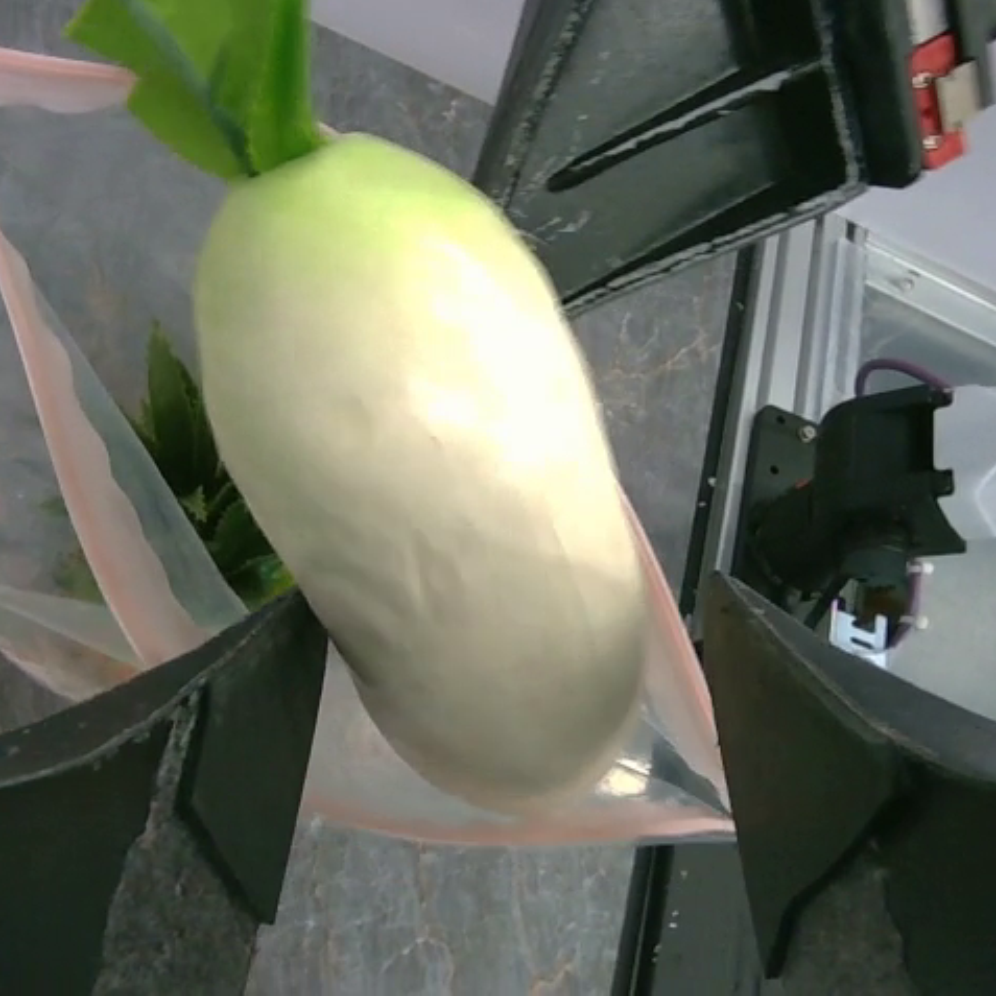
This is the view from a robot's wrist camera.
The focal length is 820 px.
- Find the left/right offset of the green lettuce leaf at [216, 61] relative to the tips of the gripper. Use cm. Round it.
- Looks like 4 cm to the left.
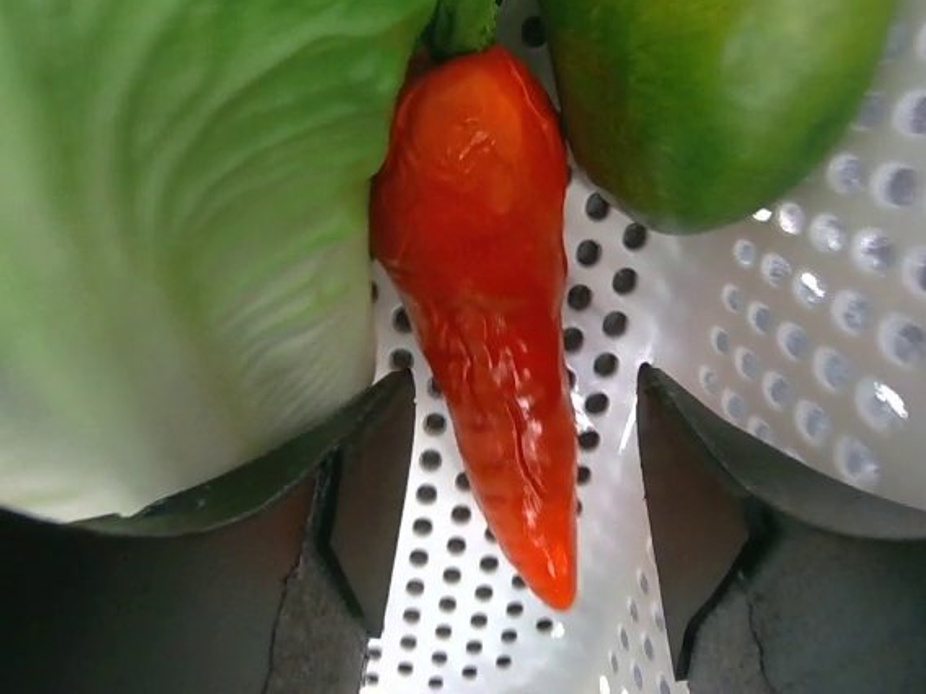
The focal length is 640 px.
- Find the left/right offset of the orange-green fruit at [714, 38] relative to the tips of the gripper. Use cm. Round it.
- Looks like 3 cm to the right.
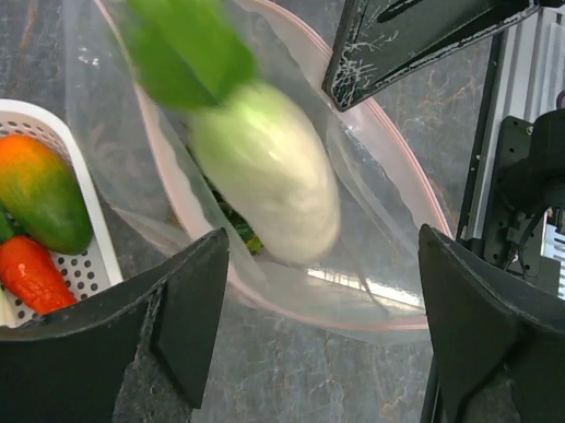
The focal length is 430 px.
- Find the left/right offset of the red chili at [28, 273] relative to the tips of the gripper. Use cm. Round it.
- Looks like 26 cm to the left.
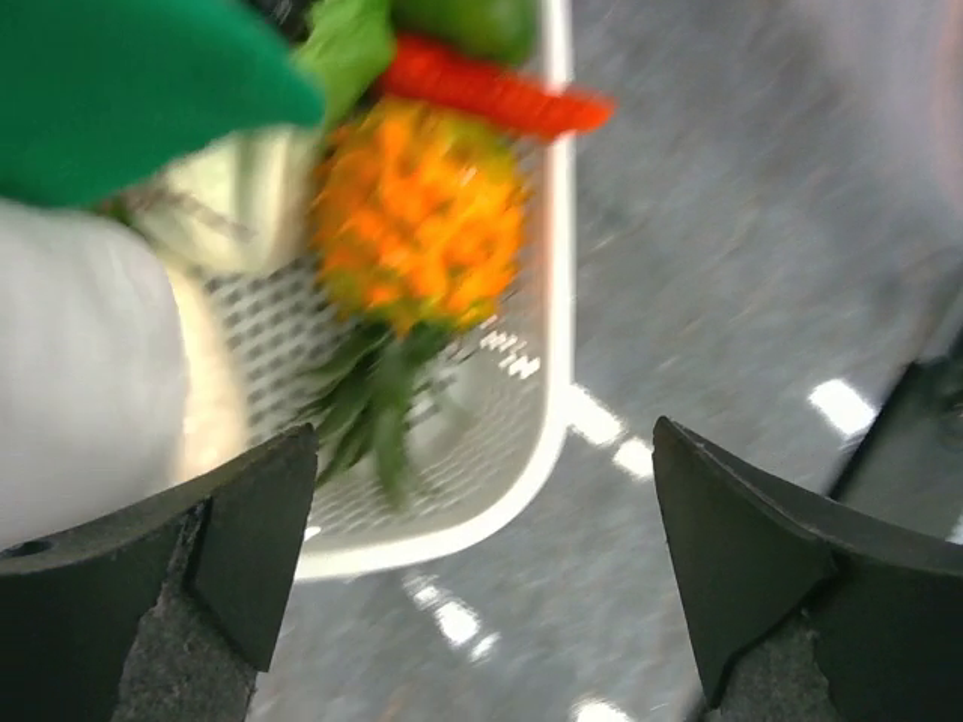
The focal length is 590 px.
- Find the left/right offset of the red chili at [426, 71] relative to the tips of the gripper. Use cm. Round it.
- Looks like 3 cm to the left.
